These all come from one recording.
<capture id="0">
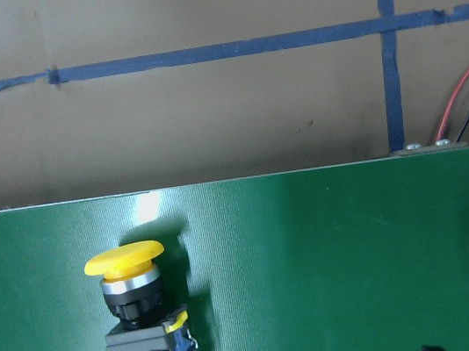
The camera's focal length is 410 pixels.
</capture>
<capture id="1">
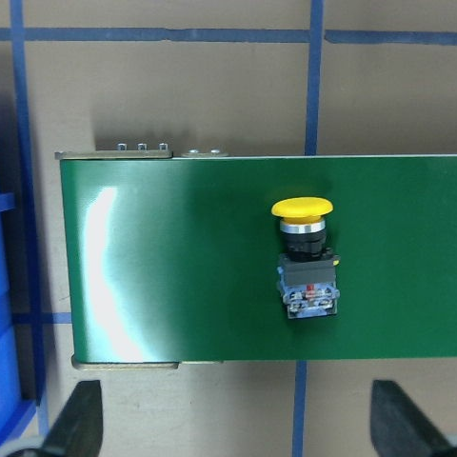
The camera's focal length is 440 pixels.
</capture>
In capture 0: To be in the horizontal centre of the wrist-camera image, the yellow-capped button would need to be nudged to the right.
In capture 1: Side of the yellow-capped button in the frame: right.
